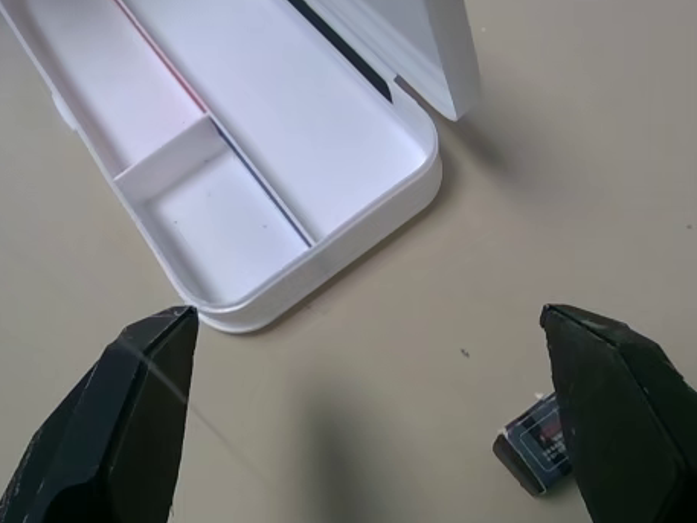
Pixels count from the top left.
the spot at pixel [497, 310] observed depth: 0.161 m
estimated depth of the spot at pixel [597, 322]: 0.109 m
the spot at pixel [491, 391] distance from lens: 0.152 m
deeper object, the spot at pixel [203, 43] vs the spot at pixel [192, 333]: the spot at pixel [203, 43]
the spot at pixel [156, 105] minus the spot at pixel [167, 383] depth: 0.106 m
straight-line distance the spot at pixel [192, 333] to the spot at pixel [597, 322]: 0.075 m
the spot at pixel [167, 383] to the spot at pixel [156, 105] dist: 0.134 m
